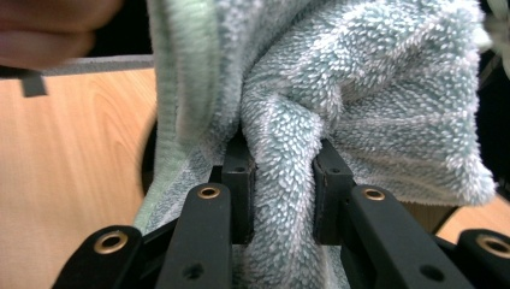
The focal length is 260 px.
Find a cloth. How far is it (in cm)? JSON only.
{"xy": [336, 102], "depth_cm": 8.6}
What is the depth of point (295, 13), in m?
0.085
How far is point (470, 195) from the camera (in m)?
0.085
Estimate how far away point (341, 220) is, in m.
0.076
